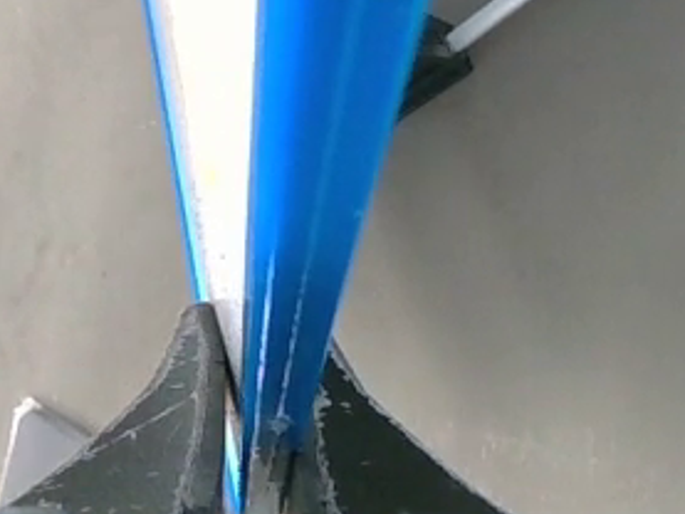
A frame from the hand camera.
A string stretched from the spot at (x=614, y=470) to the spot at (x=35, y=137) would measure 20.5 centimetres.
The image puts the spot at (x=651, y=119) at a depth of 19.4 centimetres.
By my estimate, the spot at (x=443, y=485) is 8.7 centimetres from the camera.
